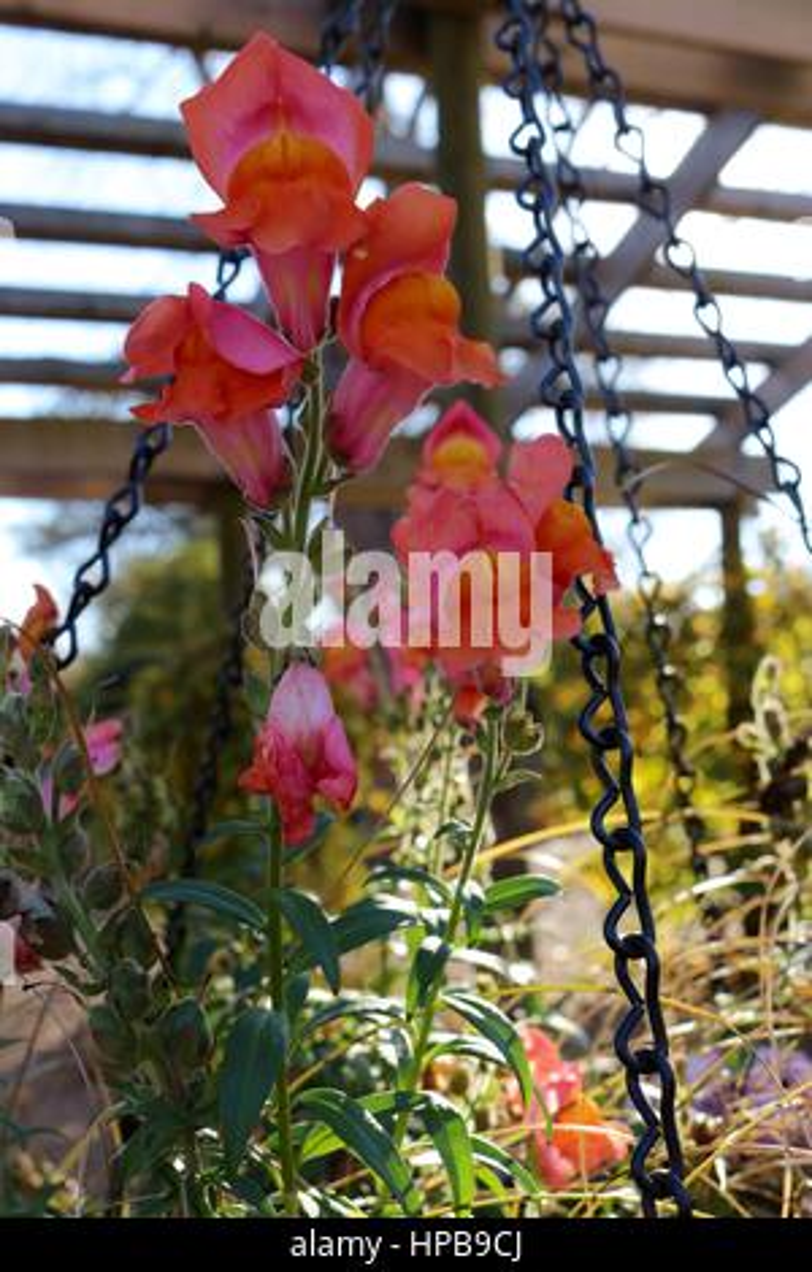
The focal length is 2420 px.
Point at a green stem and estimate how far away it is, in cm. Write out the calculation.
Pixel: (456, 921)
Opposite edges: (396, 1143), (493, 715)
Apparent size = √((493 − 396)² + (1143 − 715)²) = 439 px
True size ≈ 9.1 cm
Distance from the camera = focal length × true size ÷ apparent size = 2420 × 9.1 ÷ 439 = 50.2 cm
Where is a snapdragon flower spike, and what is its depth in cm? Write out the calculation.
Pixel: (493, 529)
Opposite edges: (466, 404), (507, 696)
Apparent size = √((507 − 466)² + (696 − 404)²) = 295 px
True size ≈ 5.9 cm
Distance from the camera = focal length × true size ÷ apparent size = 2420 × 5.9 ÷ 295 = 48.4 cm
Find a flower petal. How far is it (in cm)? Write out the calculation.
Pixel: (274, 109)
Opposite edges: (182, 109), (369, 117)
Apparent size = √((369 − 182)² + (117 − 109)²) = 187 px
True size ≈ 3.4 cm
Distance from the camera = focal length × true size ÷ apparent size = 2420 × 3.4 ÷ 187 = 44.0 cm
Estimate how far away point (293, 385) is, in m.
0.448
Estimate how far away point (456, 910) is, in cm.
48.7
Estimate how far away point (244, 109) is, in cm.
44.1
